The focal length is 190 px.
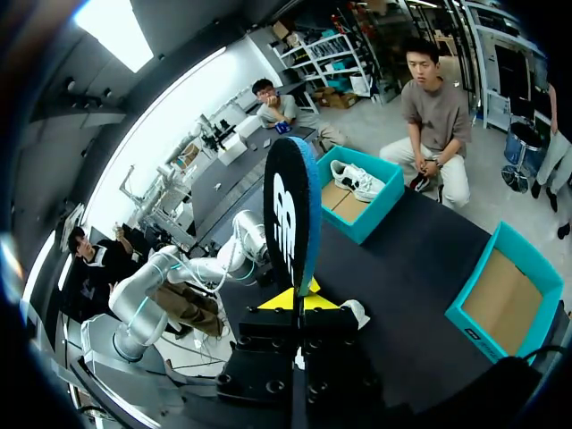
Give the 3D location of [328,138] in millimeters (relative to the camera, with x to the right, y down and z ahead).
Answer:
(302, -878, 1866)

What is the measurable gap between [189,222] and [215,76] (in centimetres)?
342.1

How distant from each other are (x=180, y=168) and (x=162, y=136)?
3.091ft

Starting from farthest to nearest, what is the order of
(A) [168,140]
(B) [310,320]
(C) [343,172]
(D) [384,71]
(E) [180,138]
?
(A) [168,140]
(D) [384,71]
(E) [180,138]
(C) [343,172]
(B) [310,320]

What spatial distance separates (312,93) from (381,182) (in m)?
3.815

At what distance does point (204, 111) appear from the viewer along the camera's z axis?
3352 mm

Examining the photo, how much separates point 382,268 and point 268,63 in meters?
4.865

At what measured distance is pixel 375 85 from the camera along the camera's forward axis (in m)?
2.393

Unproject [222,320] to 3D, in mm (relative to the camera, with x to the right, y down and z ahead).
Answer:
(-837, 1088, 1703)

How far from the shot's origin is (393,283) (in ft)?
1.730

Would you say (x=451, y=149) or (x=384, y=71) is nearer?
(x=451, y=149)

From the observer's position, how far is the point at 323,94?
10.343ft

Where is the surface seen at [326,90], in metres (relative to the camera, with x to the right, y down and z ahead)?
(0.535, -2.623, 3.136)

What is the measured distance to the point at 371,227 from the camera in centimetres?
64.9

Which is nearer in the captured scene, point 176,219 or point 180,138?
point 180,138

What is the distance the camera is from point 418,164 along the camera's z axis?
3.410ft

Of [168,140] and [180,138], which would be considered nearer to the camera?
[180,138]

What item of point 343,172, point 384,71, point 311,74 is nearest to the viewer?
point 343,172

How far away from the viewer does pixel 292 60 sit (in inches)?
134.81

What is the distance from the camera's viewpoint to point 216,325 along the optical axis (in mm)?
1587

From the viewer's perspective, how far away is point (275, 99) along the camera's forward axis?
1475 millimetres

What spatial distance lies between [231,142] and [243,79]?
293.6 centimetres

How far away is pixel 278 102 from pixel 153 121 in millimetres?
3568
